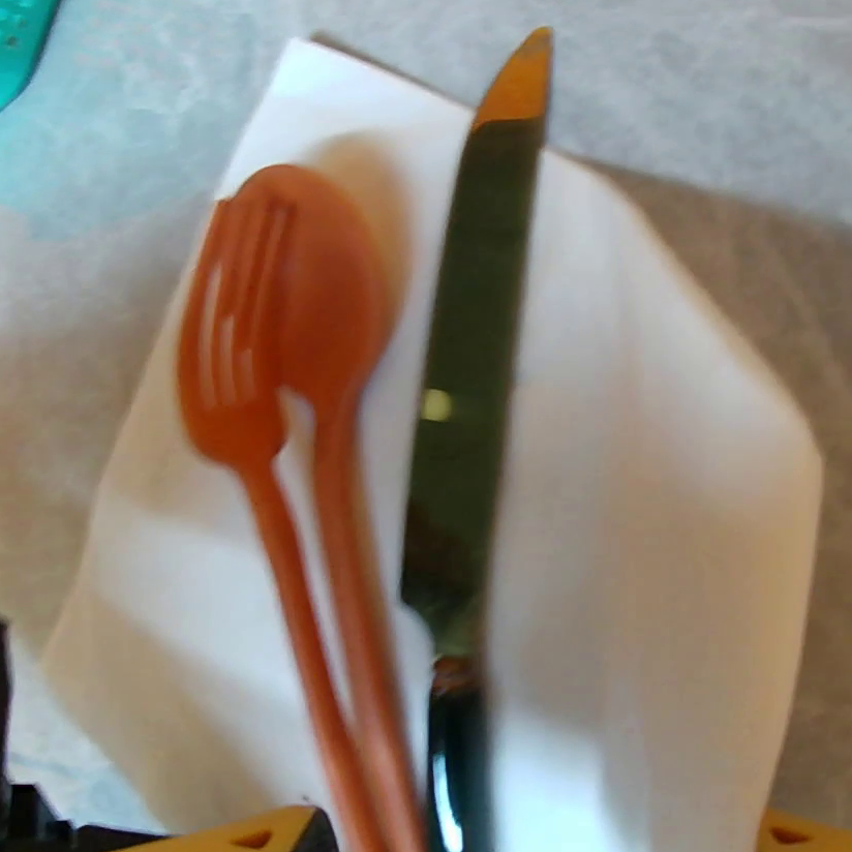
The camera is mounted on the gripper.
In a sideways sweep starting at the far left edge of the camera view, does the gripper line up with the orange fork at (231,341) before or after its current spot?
before
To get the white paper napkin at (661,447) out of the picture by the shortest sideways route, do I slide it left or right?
right
